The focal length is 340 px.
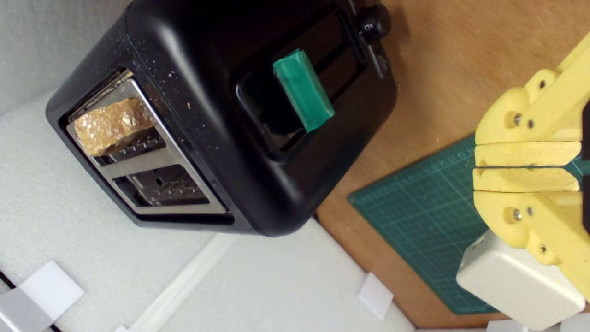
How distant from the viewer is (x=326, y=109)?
28.4 cm

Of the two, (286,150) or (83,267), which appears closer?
(286,150)

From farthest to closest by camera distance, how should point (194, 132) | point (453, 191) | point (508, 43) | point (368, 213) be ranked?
point (368, 213) → point (453, 191) → point (508, 43) → point (194, 132)

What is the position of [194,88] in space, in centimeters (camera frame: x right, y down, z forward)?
(-7.0, -6.6, 26.4)

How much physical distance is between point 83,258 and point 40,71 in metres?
0.31

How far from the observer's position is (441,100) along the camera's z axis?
45.1 centimetres

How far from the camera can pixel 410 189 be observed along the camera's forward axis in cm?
56.1

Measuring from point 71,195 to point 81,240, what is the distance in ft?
0.26

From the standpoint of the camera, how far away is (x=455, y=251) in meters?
0.58

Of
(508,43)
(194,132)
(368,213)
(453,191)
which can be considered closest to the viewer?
(194,132)

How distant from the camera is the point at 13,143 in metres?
0.56

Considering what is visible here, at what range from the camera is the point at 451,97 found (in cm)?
44.2

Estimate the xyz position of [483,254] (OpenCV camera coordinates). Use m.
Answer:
(0.279, 0.113, 0.477)

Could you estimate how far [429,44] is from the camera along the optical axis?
16.54 inches

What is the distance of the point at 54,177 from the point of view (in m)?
0.57

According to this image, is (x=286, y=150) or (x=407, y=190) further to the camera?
(x=407, y=190)

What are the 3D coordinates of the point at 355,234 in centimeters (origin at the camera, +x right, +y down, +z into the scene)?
(14.9, 12.7, 71.5)

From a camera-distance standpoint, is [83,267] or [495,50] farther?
[83,267]

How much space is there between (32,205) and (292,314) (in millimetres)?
483

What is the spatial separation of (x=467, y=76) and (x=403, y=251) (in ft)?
1.18

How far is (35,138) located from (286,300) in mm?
532

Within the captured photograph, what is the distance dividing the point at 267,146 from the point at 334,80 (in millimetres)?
118

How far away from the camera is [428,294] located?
0.69 m
